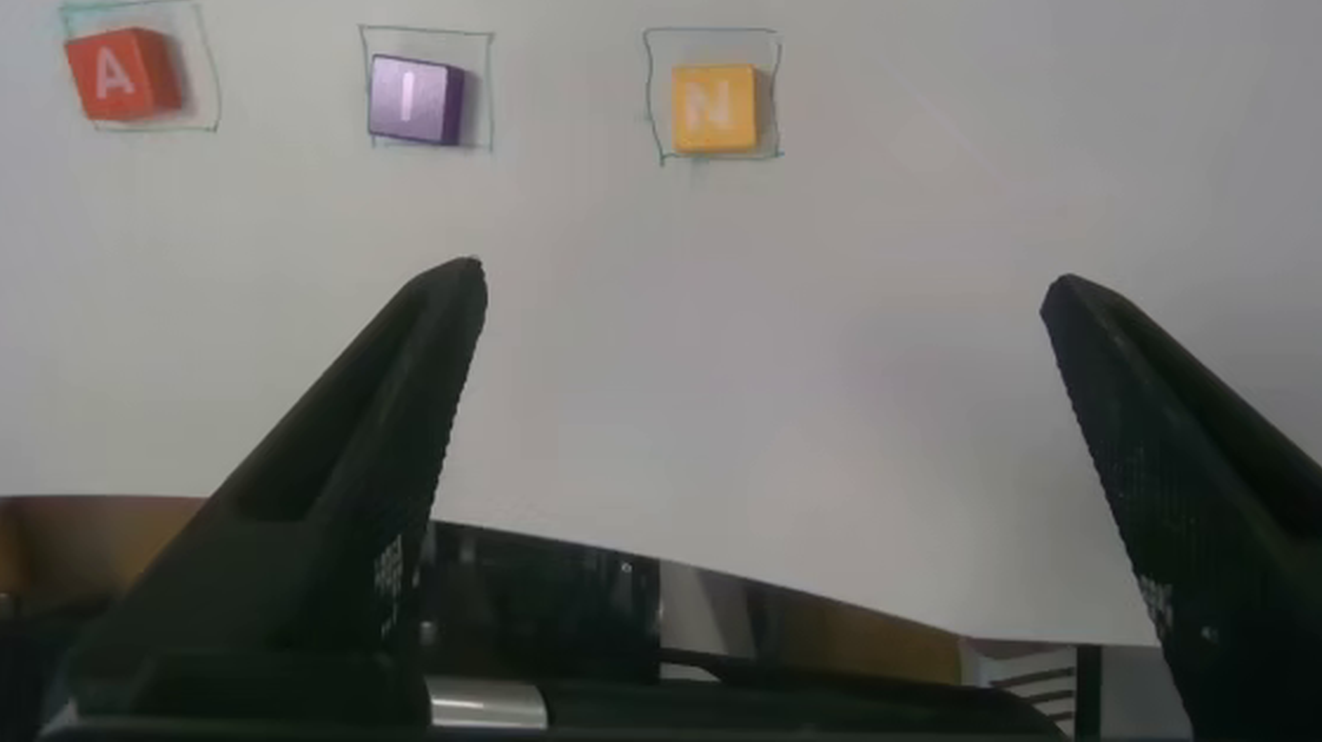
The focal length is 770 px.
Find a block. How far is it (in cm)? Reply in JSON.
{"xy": [121, 60], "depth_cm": 28.6}
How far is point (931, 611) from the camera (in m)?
0.321
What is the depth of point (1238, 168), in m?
0.276
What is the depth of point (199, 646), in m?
0.064
